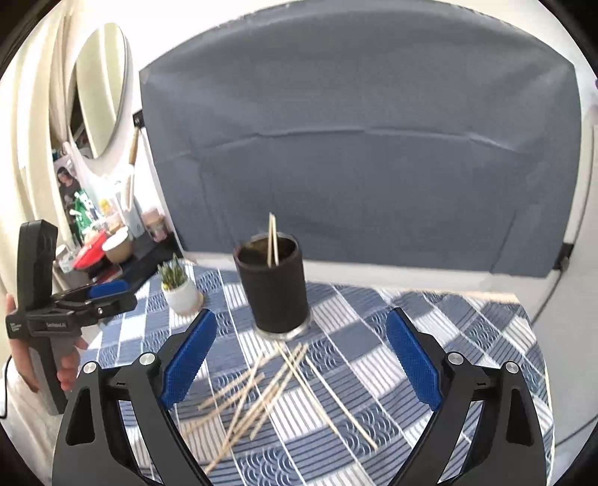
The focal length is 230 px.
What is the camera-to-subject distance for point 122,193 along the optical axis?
518 mm

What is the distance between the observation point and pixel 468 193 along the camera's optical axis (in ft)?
1.196

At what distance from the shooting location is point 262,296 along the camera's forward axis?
0.346 metres

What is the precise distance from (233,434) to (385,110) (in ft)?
1.928

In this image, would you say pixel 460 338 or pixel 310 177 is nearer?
pixel 460 338

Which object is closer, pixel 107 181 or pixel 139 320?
pixel 139 320

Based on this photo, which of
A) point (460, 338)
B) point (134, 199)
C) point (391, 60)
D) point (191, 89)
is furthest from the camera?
point (134, 199)

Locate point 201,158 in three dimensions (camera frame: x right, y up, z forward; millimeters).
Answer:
(-241, 225, 507)

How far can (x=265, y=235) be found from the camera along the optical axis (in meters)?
0.400

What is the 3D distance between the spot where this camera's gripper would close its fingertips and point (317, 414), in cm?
24.8

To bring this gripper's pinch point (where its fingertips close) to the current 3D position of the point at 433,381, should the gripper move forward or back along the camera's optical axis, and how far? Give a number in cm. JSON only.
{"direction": "back", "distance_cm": 7.0}

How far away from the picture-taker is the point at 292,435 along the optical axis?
243 mm

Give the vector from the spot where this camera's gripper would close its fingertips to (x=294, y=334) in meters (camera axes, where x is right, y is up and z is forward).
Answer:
(-0.007, -0.119, 0.270)

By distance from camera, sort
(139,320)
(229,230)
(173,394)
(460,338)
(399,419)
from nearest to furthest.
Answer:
(173,394) → (399,419) → (460,338) → (139,320) → (229,230)

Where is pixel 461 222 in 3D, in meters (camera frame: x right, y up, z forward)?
(0.351, 0.056, 0.402)

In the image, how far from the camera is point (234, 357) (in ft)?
1.203

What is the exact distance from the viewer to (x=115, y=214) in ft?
2.253

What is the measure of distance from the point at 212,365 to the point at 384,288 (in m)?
0.382

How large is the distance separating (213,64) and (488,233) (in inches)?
28.60

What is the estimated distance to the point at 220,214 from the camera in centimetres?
58.5

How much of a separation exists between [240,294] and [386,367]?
13.66 inches

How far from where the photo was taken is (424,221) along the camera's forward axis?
43.1 centimetres

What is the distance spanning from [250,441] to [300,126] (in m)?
0.544

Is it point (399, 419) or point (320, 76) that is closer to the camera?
point (399, 419)

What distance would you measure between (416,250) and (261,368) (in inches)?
16.00

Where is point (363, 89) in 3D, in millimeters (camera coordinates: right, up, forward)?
(120, 289, 332)

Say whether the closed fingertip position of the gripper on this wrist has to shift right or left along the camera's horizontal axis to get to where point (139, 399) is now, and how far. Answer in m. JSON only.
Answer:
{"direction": "left", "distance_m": 0.049}
